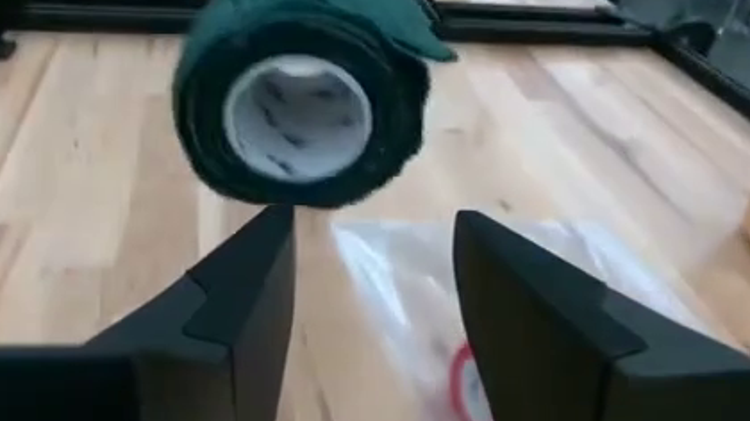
am i left of the dark green bandage roll near (311,40)
Answer yes or no.

No.

How far does the camera sit from the dark green bandage roll near (311,40), in cm? Digits only.

9.5

